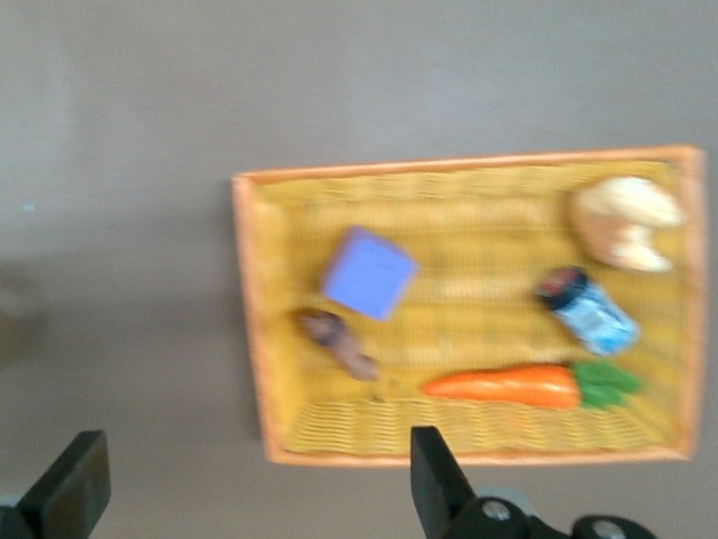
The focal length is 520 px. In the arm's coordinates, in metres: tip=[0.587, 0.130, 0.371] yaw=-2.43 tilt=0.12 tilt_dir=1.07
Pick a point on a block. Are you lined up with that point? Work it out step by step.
Block: at (370, 272)
Where the gripper would land: (321, 251)
Gap right in the image ≈ 0.045 m
Gap up in the image ≈ -0.009 m
Image right, in the arm's axes = (cos(yaw), sin(yaw)) = (cos(-2.43), sin(-2.43)) = (-0.757, -0.653)
Image up, in the arm's axes = (-sin(yaw), cos(yaw)) = (0.653, -0.757)
Move = gap right · image right + gap up · image up = 0.045 · (-0.757, -0.653) + (-0.009) · (0.653, -0.757) = (-0.040, -0.023) m
Goal = tip + move = (0.587, 0.130) + (-0.040, -0.023) = (0.547, 0.107) m
Length of the move = √((-0.040)² + (-0.023)²) = 0.046 m
Lined up (within 0.02 m)? 0.046 ≥ 0.02, so no
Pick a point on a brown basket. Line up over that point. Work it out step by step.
Brown basket: at (483, 226)
Where the gripper would land: (321, 251)
Gap right in the image ≈ 0.158 m
Gap up in the image ≈ 0.024 m
Image right, in the arm's axes = (cos(yaw), sin(yaw)) = (cos(-2.43), sin(-2.43)) = (-0.757, -0.653)
Image up, in the arm's axes = (-sin(yaw), cos(yaw)) = (0.653, -0.757)
Move = gap right · image right + gap up · image up = 0.158 · (-0.757, -0.653) + 0.024 · (0.653, -0.757) = (-0.104, -0.121) m
Goal = tip + move = (0.587, 0.130) + (-0.104, -0.121) = (0.483, 0.009) m
Length of the move = √((-0.104)² + (-0.121)²) = 0.160 m
Already lined up (within 0.02 m)? 0.160 ≥ 0.02, so no
